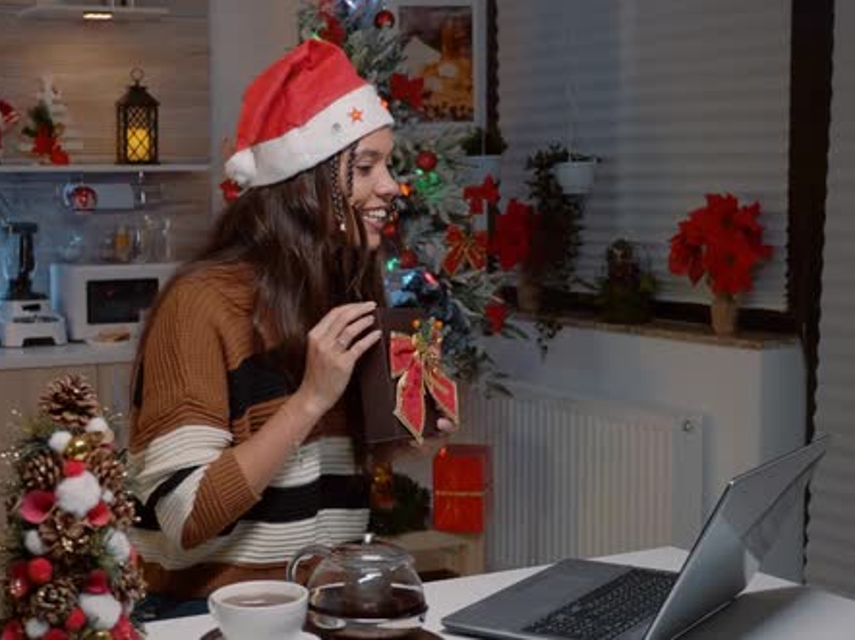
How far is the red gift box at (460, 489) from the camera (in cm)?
430.9
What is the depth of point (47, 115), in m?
4.699
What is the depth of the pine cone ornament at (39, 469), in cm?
121.7
